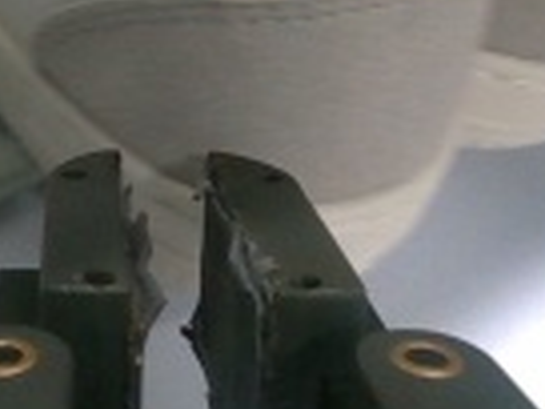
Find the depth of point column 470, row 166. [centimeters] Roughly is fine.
It's about 19 cm away.

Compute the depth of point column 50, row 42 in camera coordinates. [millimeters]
That's 113 mm.

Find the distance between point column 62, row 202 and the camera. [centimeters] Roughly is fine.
9 cm.

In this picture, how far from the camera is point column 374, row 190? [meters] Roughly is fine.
I'd say 0.12 m.

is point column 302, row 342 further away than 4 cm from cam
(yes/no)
Yes

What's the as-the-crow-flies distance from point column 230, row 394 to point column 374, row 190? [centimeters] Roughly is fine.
Somewhere around 4 cm.

